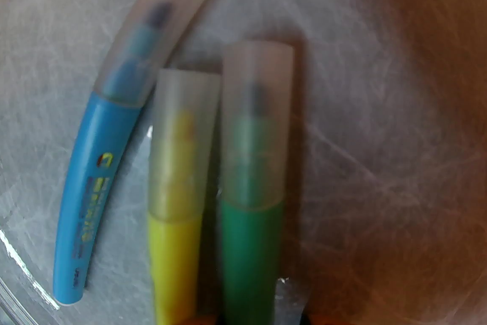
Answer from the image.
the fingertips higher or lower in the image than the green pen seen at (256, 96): lower
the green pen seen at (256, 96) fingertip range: 7 cm
